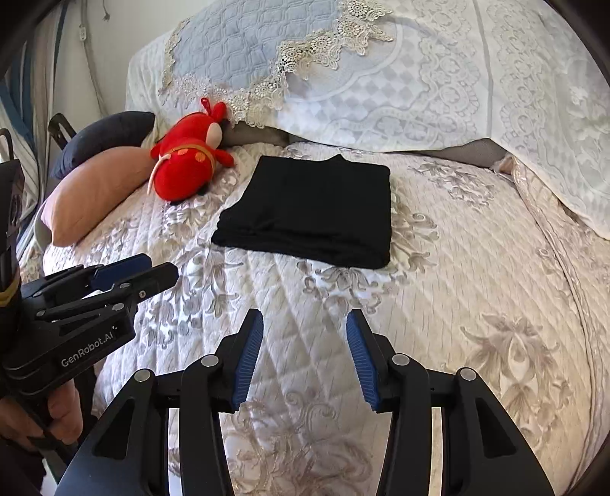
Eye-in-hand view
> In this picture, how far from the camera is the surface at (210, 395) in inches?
2.5in
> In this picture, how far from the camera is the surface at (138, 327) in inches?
8.5in
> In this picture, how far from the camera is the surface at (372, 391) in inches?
2.8in
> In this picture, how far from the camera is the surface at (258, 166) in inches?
13.7in
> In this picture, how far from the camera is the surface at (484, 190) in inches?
11.9in
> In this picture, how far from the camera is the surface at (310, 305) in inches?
8.3in
